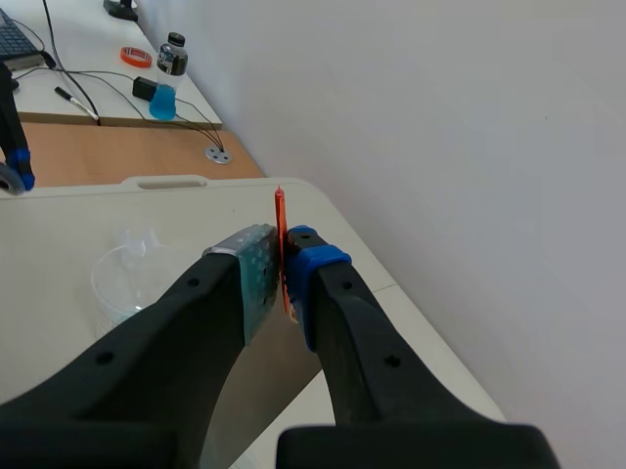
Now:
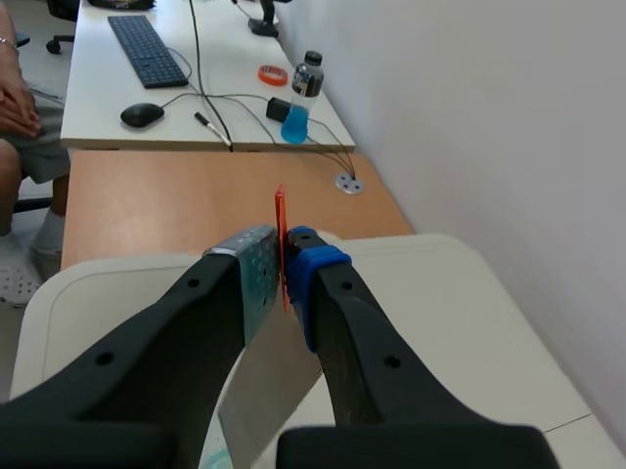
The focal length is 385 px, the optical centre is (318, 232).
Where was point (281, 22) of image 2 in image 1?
[140, 8]
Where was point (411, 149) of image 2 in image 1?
[270, 123]
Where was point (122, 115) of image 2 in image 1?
out of view
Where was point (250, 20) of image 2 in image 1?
[106, 1]
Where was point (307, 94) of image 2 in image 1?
[173, 72]
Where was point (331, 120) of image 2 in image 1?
[197, 101]
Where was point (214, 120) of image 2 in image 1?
[78, 95]
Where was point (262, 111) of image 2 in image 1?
[128, 90]
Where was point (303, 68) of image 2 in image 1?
[167, 48]
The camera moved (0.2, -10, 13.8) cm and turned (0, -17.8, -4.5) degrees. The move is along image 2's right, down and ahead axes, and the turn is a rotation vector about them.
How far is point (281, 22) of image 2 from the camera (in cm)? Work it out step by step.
Same point in image 1: (140, 8)
Lens distortion: small
Corrected for the turn = (140, 8) rotated by (0, 17.8, 4.5) degrees = (287, 18)
Parallax in x = 287 - 281 = 6 px, too small to triangulate
Depth ≈ 152.6 cm
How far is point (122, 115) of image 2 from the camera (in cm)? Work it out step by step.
Same point in image 1: out of view, so can't triangulate
Depth ≈ 85.6 cm
